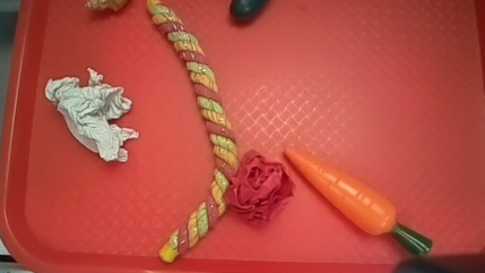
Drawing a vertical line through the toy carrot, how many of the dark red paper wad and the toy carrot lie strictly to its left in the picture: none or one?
one
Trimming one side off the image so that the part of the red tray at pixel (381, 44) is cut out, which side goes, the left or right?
right
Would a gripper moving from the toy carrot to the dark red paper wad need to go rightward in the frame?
no
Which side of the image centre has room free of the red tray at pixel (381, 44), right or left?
left
